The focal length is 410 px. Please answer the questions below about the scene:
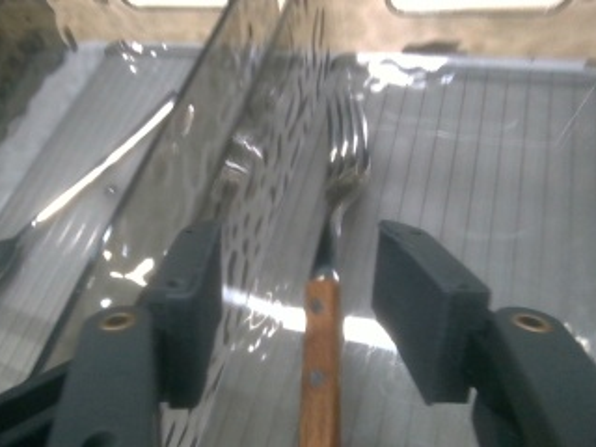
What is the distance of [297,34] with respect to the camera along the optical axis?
0.205 metres

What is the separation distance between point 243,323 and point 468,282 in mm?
128

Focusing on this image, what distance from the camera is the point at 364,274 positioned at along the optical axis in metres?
0.192

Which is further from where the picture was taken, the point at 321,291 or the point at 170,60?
the point at 170,60

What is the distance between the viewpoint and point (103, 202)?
0.771ft

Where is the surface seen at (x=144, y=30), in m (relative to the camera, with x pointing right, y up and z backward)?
(-0.114, 0.143, -0.289)

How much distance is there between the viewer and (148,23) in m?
0.282

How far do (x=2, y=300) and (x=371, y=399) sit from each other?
20.2 centimetres

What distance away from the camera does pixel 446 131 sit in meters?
0.224

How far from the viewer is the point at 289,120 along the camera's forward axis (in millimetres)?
204

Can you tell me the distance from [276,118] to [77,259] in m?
0.137

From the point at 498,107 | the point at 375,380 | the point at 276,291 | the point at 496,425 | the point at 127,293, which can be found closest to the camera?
the point at 496,425

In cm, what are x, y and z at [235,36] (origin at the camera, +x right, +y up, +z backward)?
(-3.0, 8.8, -18.9)

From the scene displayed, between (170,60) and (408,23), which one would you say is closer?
(408,23)

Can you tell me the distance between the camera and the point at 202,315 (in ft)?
0.249

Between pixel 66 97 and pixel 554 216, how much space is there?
0.311 m

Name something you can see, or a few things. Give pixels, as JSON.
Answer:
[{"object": "fork", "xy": [319, 308]}]

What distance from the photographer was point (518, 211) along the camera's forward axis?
0.648 feet
